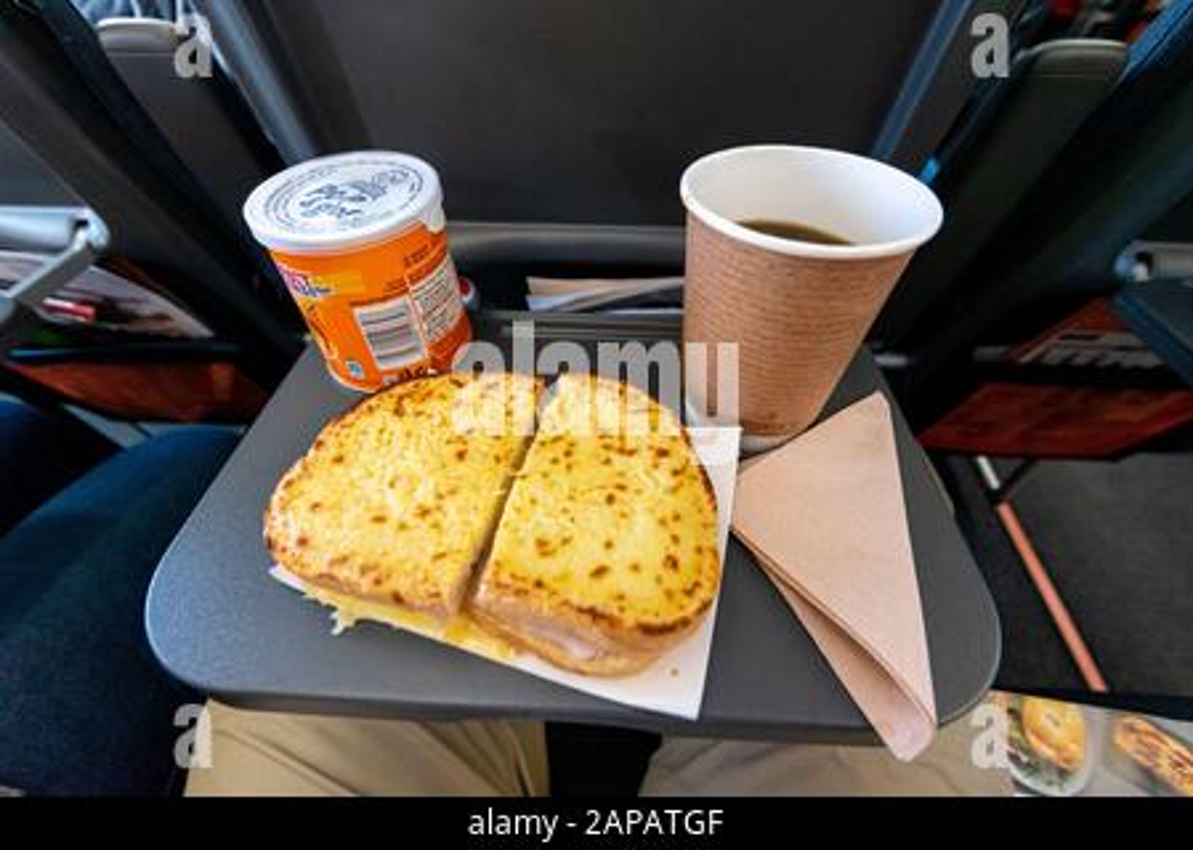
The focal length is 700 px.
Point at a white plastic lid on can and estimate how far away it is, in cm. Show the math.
Position in the image: (344, 203)
Edge pixels: (245, 219), (439, 187)
Span in pixels = sqrt((439 - 245)**2 + (219 - 187)**2) = 197 px
Real span ~ 7.3 cm
Distance = focal length * real span / span in pixels = 700 * 7.3 / 197 = 25.9 cm
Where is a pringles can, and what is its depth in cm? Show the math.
Position in the image: (365, 264)
Edge pixels: (312, 160), (426, 373)
Span in pixels = sqrt((426 - 312)**2 + (373 - 160)**2) = 242 px
Real span ~ 9.0 cm
Distance = focal length * real span / span in pixels = 700 * 9.0 / 242 = 26.0 cm
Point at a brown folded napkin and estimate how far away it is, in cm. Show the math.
Position in the image: (848, 564)
Edge pixels: (809, 431), (910, 758)
Span in pixels = sqrt((910 - 809)**2 + (758 - 431)**2) = 342 px
Real span ~ 12.3 cm
Distance = focal length * real span / span in pixels = 700 * 12.3 / 342 = 25.2 cm
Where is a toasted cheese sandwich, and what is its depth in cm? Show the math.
Position in the image: (604, 535)
Edge pixels: (580, 670), (628, 389)
Span in pixels = sqrt((628 - 580)**2 + (670 - 389)**2) = 285 px
Real span ~ 9.5 cm
Distance = focal length * real span / span in pixels = 700 * 9.5 / 285 = 23.3 cm
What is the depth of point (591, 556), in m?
0.23
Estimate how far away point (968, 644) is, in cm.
24.0
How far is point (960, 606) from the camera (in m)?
0.25
